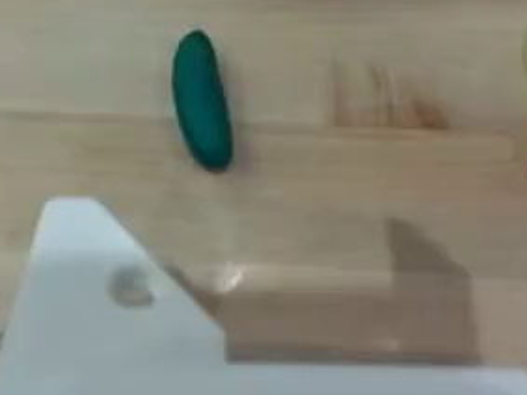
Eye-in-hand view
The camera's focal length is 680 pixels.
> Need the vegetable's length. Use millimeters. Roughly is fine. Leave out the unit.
90
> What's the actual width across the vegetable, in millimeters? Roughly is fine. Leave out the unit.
33
